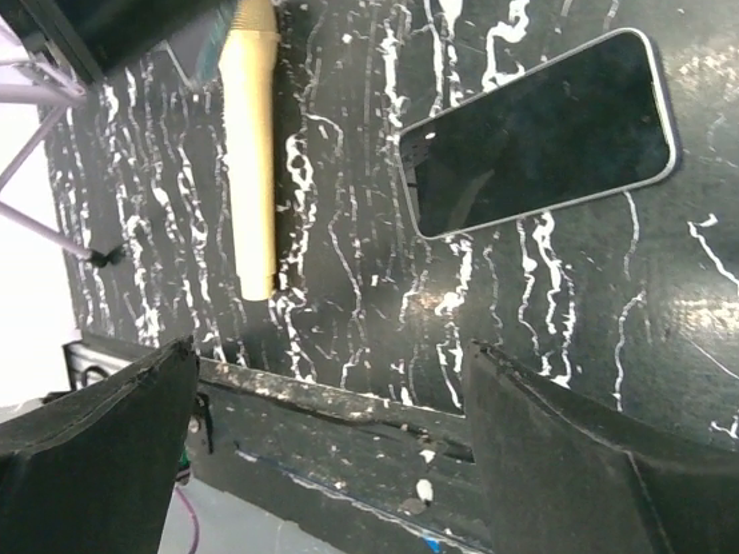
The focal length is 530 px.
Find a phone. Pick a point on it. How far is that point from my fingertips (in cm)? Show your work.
Where the fingertips would meet: pixel (327, 348), depth ≈ 14.9 cm
Phone: pixel (579, 130), depth ≈ 25.5 cm
Forward = object depth - fingertip depth = 25.5 - 14.9 = 10.6 cm
Right of the fingertips ≈ 12.3 cm
Down from the fingertips ≈ -9.3 cm
Distance = sqrt(forward^2 + right^2 + down^2) = sqrt(10.6^2 + 12.3^2 + (-9.3)^2) = 18.7 cm
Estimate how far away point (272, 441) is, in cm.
50.2
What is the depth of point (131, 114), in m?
0.570
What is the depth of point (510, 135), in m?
0.279
